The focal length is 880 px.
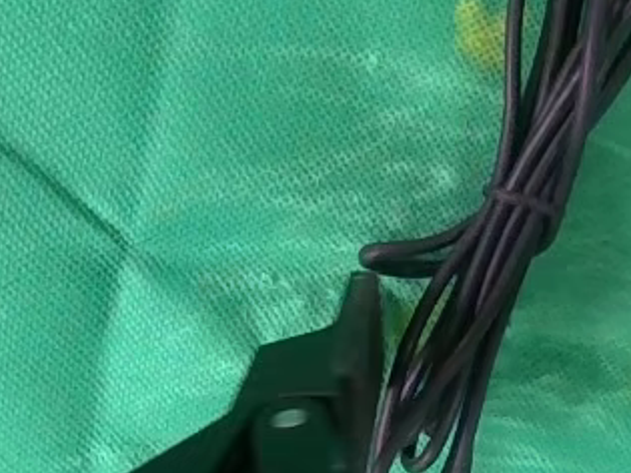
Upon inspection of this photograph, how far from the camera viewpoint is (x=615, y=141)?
0.173 meters

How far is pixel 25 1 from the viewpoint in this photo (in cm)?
16.6

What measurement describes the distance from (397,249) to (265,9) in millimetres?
51

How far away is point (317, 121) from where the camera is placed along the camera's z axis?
0.172 metres

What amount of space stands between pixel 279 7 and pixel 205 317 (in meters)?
0.062

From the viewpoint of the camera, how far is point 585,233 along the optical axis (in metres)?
0.178

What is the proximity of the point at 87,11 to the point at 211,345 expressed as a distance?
67 mm

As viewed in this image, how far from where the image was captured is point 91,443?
0.189 metres

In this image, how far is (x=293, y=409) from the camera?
0.386 ft

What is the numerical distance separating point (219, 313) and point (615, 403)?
9.0cm

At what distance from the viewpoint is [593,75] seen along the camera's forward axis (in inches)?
6.18

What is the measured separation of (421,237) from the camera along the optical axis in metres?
0.176

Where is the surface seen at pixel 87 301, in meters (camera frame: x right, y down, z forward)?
(-0.043, 0.013, 0.181)

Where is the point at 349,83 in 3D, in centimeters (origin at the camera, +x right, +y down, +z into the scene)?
(0.7, -2.9, 17.0)
